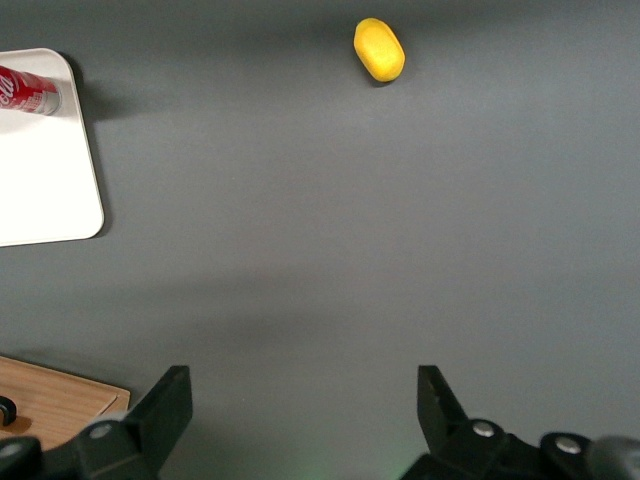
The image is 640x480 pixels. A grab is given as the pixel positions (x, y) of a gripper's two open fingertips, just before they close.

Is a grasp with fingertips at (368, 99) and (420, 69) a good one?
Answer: No

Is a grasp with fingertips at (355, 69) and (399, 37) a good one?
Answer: Yes

